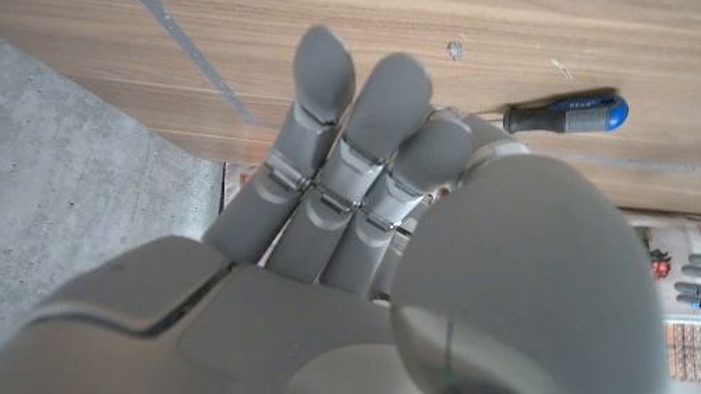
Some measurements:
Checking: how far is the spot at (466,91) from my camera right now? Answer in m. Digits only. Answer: 0.322
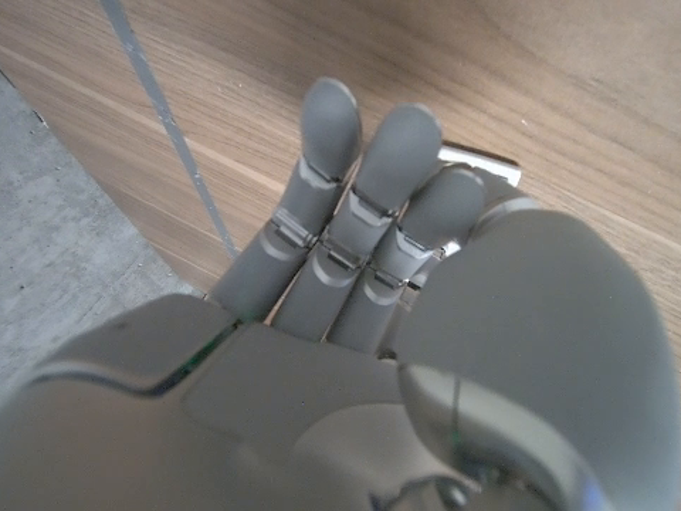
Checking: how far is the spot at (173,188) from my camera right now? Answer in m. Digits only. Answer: 0.380
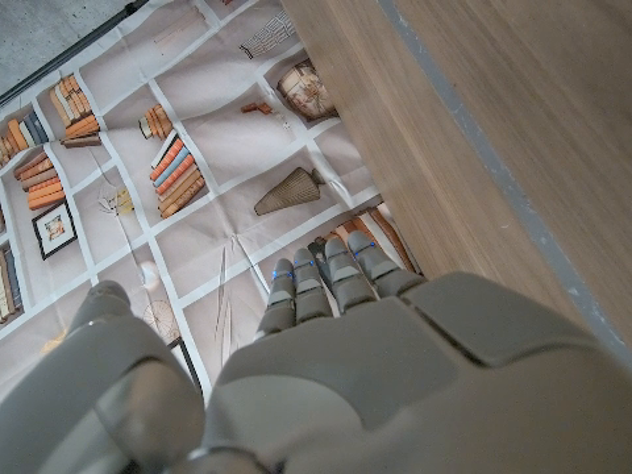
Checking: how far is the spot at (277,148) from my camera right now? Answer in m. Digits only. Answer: 0.565
